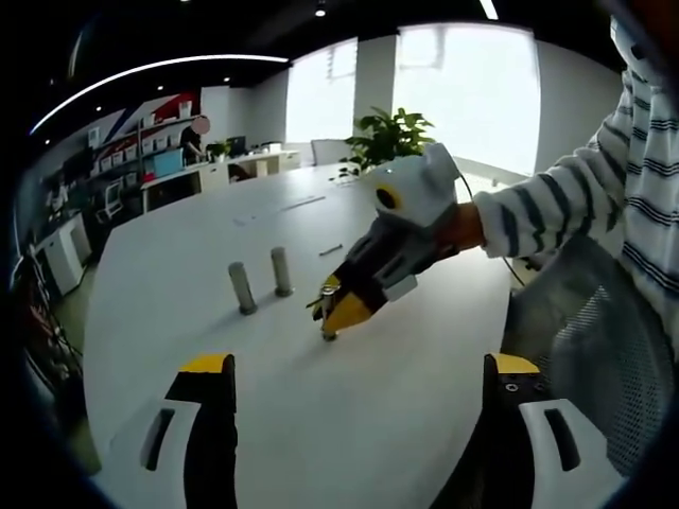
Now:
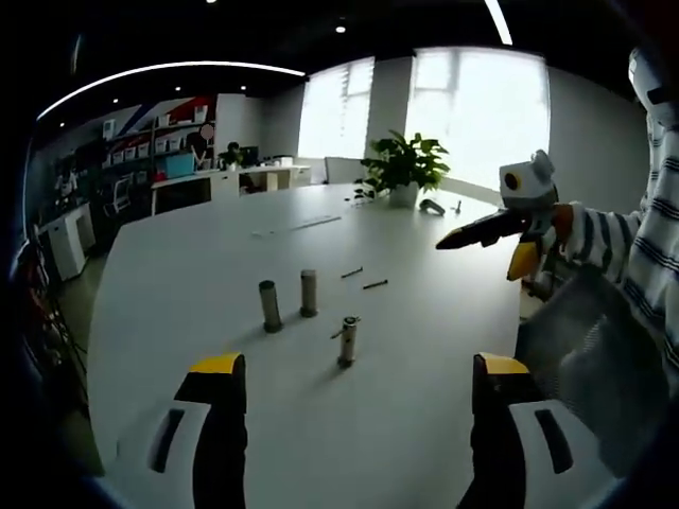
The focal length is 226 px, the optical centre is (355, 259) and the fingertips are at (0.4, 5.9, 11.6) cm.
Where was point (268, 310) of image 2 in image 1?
[241, 292]
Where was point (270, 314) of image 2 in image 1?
[242, 296]
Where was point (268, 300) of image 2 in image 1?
[239, 283]
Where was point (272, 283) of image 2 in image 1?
[240, 265]
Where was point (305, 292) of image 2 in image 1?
[277, 272]
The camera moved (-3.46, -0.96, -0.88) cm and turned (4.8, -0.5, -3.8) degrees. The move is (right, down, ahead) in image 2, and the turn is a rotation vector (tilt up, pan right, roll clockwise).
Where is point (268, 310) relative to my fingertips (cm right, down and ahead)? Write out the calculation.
In image 1: (241, 292)
Lens distortion: too large to triangulate
Estimated depth ~ 24.7 cm
Right of the camera ~ -10.2 cm
Down from the camera ~ 6.0 cm
From the fingertips = (right, down, depth) - fingertips = (-10.2, 6.0, 24.7) - (0.4, 5.9, 11.6) = (-10.6, 0.1, 13.1) cm
Between the fingers? no
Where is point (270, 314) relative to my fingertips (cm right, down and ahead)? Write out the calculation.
In image 1: (242, 296)
Lens distortion: too large to triangulate
Estimated depth ~ 25.0 cm
Right of the camera ~ -10.2 cm
Down from the camera ~ 6.6 cm
From the fingertips = (right, down, depth) - fingertips = (-10.2, 6.6, 25.0) - (0.4, 5.9, 11.6) = (-10.6, 0.7, 13.4) cm
Between the fingers? no
